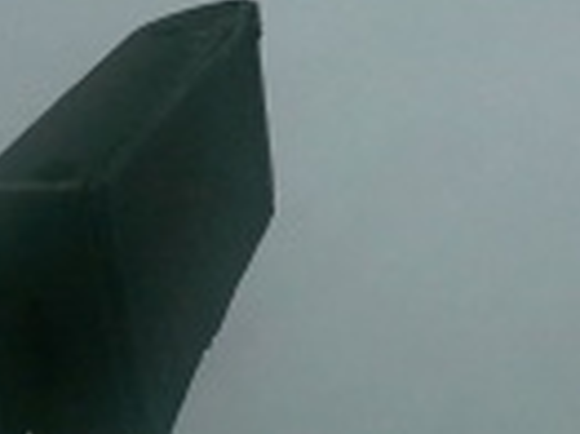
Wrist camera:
- Please verify whether the lens is less than 42 centimetres from the spot at pixel (400, 343).
- yes
- Check: the spot at pixel (37, 352) nearer than 6 centimetres to camera?
- no
- Checking: how far is the spot at pixel (409, 422) from my camera right now? A rough figure will do.
- 17 centimetres
- what is distance of the spot at pixel (334, 28) to the camera
A rough figure will do.
- 24 centimetres
- I need to know: is the spot at pixel (197, 298) over 4 centimetres from the camera?
- yes
- does the spot at pixel (197, 188) sit further than 20 centimetres away from the lens
- no
